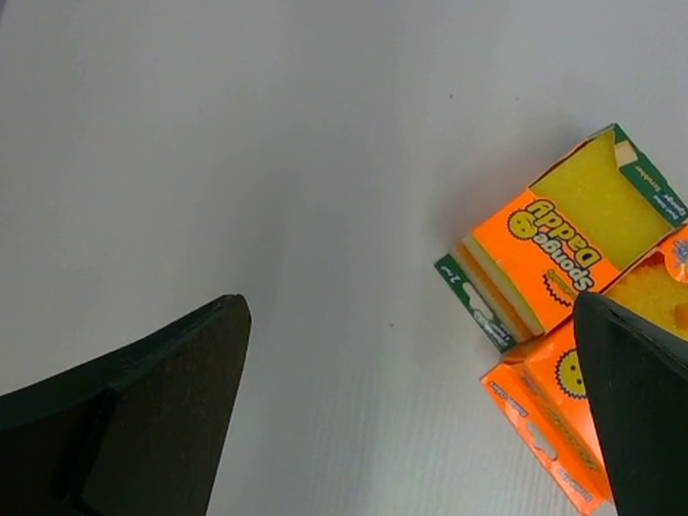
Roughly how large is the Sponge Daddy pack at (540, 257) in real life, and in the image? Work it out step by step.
True size: about 13.8 cm
Endpoints: (472, 313), (654, 165)
Size in pixels = sqrt((654 - 472)^2 + (313 - 165)^2) = 235 px
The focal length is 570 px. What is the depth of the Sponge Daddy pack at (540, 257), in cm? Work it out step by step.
Distance = focal length * true size / size in pixels = 570 * 13.8 / 235 = 33.5 cm
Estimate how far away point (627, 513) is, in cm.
11.4
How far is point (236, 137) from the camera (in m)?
0.355
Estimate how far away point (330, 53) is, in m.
0.373
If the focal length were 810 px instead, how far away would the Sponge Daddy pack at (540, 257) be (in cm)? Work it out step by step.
Distance = focal length * true size / size in pixels = 810 * 13.8 / 235 = 47.6 cm
